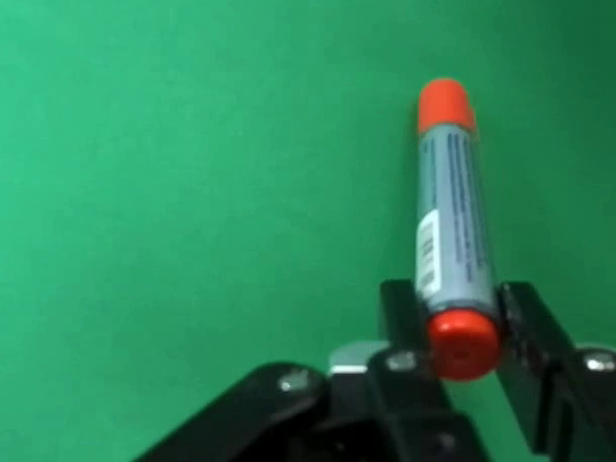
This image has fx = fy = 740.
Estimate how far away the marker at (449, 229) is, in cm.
17.7
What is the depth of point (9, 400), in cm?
21.7
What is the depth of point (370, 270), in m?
0.24
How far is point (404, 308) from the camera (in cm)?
15.2
